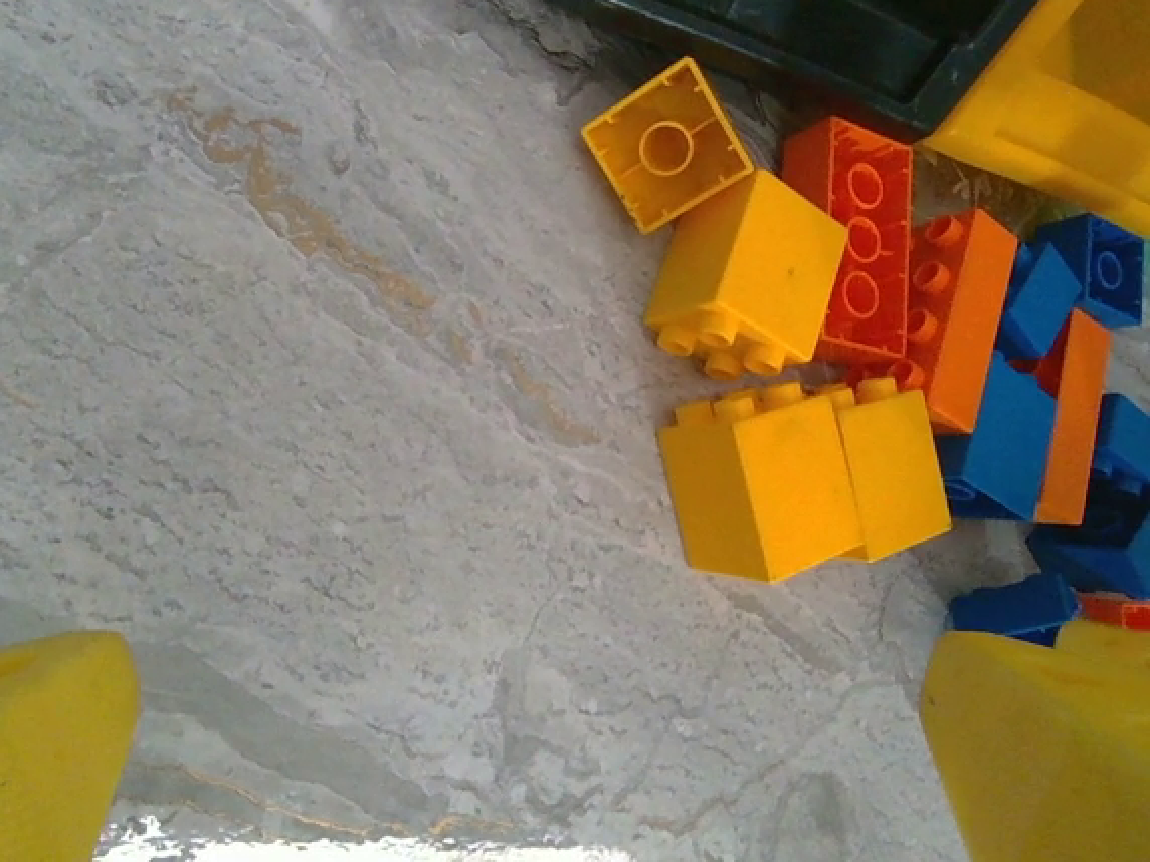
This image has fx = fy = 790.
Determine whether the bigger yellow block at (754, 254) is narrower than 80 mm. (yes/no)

Yes

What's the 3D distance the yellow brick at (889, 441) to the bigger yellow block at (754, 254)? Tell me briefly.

61 mm

